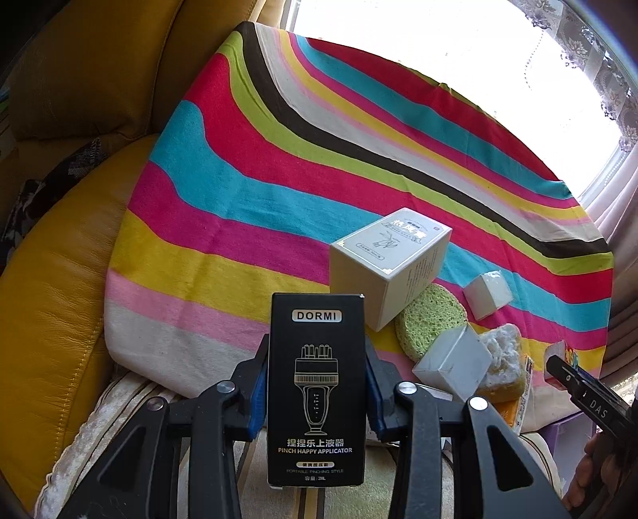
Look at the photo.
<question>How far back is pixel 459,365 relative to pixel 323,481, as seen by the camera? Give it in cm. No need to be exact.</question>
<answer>Roughly 6 cm</answer>
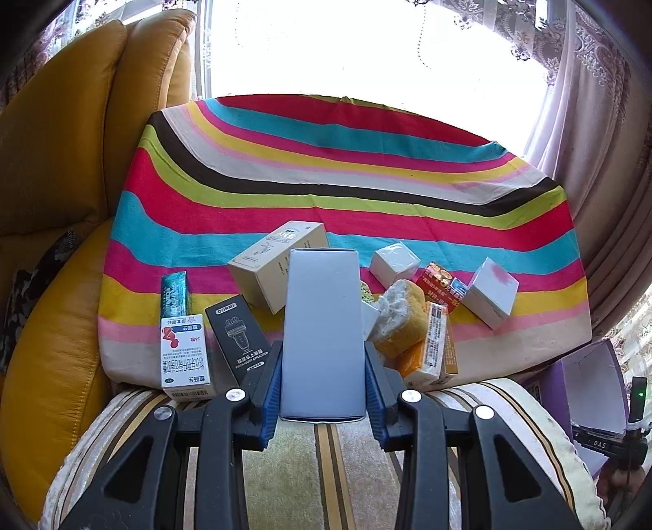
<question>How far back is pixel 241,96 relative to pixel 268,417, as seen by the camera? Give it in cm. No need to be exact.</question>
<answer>Roughly 39 cm</answer>
